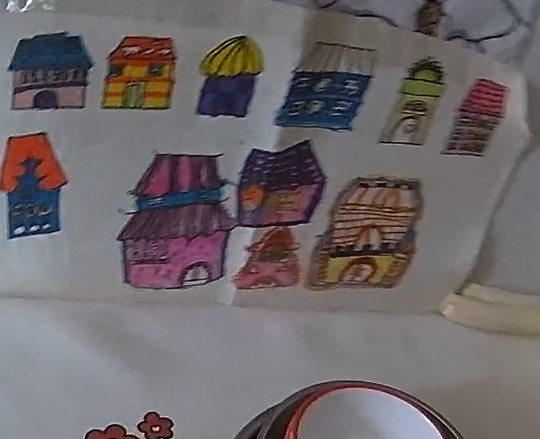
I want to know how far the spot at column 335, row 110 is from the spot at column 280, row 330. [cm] approx 16.4 centimetres
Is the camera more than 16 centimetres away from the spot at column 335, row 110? Yep
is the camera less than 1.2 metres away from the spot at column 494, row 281 Yep
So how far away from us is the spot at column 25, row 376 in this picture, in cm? 35.7 centimetres or so.
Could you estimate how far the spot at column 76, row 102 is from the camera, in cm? 34.9 centimetres from the camera.
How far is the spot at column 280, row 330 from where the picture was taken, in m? About 0.445 metres from the camera.
